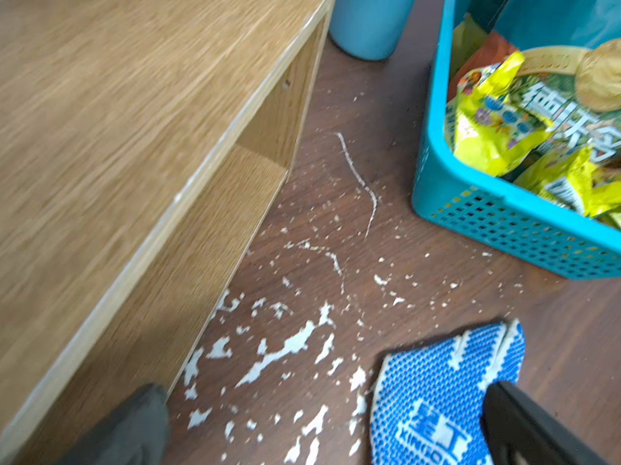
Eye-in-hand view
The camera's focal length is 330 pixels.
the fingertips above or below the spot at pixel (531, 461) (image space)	above
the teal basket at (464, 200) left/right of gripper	right
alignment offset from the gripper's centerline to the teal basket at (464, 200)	right 0.124 meters; down 0.032 meters
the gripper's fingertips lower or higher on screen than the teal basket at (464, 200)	lower
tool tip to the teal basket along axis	0.194 meters
